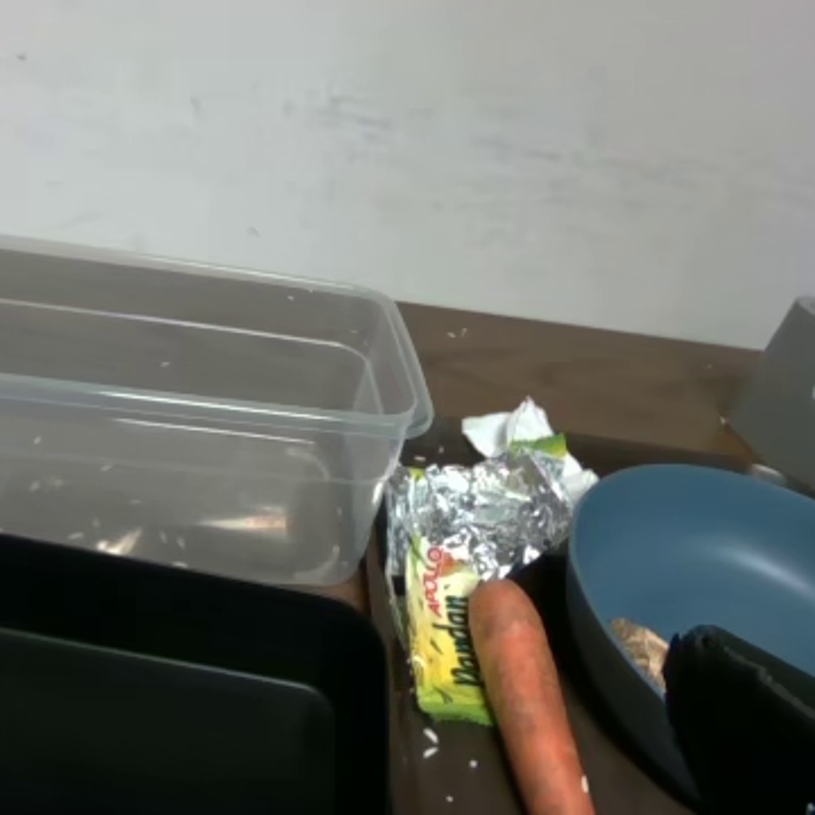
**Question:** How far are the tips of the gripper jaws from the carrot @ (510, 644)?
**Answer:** The straight-line distance between the gripper tips and the carrot @ (510, 644) is 21.8 centimeters.

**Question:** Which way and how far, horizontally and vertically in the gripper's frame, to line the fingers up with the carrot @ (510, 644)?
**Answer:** In the gripper frame, pointing the fingers straight at the carrot @ (510, 644) calls for a shift of 7.5 centimeters right and 14.0 centimeters down.

